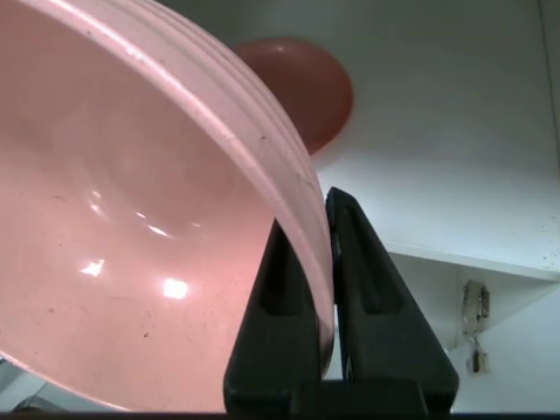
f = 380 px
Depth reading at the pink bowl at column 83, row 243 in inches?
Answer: 6.2
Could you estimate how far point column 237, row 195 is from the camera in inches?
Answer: 5.6
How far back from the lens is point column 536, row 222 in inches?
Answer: 10.6
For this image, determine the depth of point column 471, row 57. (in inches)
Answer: 13.4
